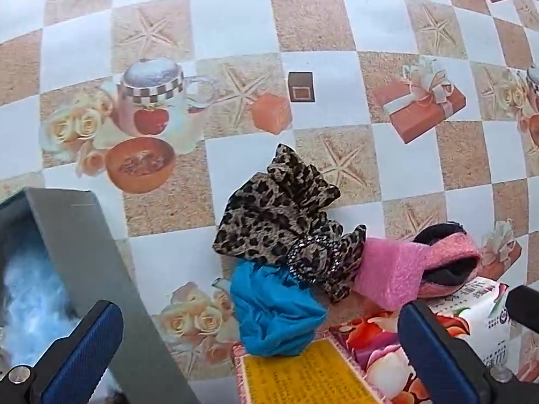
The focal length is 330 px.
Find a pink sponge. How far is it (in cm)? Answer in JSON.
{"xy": [391, 268], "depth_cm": 18.8}
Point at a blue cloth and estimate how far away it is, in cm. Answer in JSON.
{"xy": [274, 316], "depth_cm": 18.4}
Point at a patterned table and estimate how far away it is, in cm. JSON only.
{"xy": [322, 22], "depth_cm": 23.8}
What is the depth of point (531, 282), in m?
0.283
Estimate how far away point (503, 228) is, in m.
0.271
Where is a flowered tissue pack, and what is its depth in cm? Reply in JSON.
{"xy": [477, 327], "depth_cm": 20.0}
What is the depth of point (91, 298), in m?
0.153
